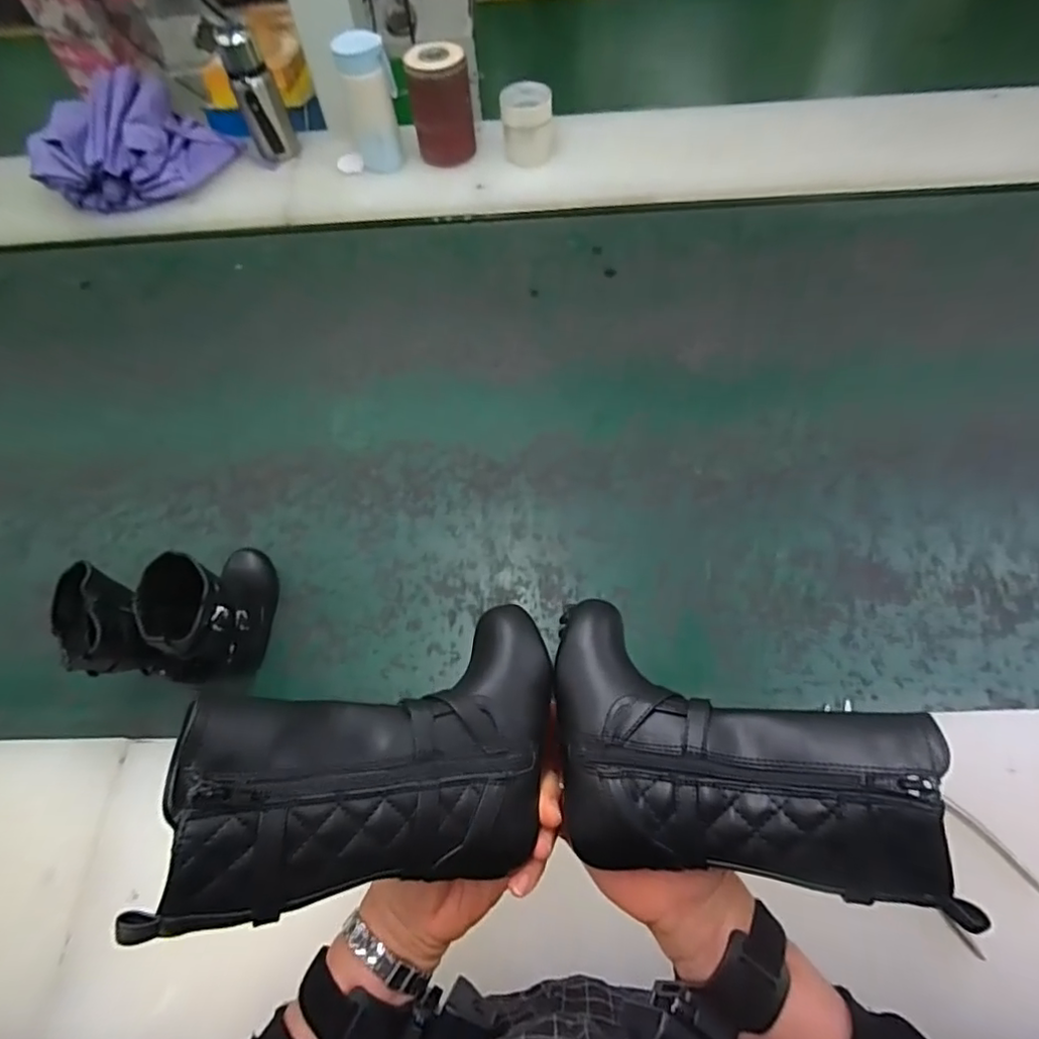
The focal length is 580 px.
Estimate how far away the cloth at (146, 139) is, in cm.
100.3
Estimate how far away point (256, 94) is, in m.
0.945
